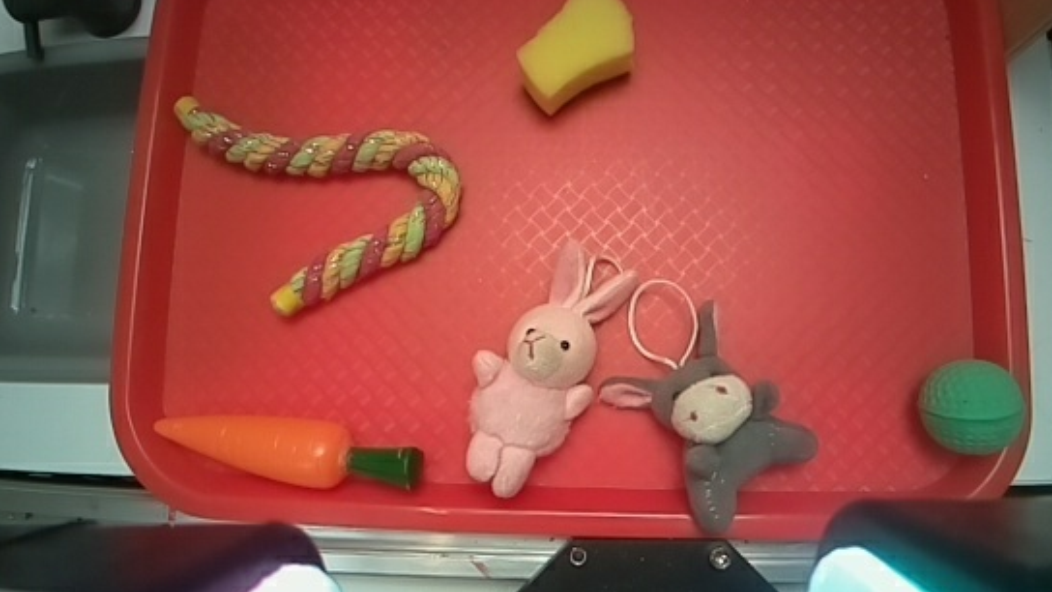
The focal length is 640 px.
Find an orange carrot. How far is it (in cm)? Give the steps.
Pixel: (287, 449)
Edge pixels: (286, 482), (291, 418)
Size in pixels = √((291 − 286)² + (482 − 418)²) = 64 px
Actual size ≈ 2.7 cm
Depth = focal length × actual size ÷ size in pixels = 640 × 2.7 ÷ 64 = 27.0 cm
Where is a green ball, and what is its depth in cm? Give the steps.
Pixel: (973, 405)
Edge pixels: (919, 408), (1025, 408)
Size in pixels = 1025 − 919 = 106 px
Actual size ≈ 4.1 cm
Depth = focal length × actual size ÷ size in pixels = 640 × 4.1 ÷ 106 = 24.8 cm
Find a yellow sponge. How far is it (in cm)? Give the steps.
Pixel: (579, 43)
Edge pixels: (537, 105), (623, 3)
Size in pixels = √((623 − 537)² + (105 − 3)²) = 133 px
Actual size ≈ 5.9 cm
Depth = focal length × actual size ÷ size in pixels = 640 × 5.9 ÷ 133 = 28.4 cm
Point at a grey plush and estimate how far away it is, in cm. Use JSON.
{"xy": [714, 413], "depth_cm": 24.6}
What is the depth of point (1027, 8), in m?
0.273
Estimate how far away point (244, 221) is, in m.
0.301
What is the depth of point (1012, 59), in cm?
29.0
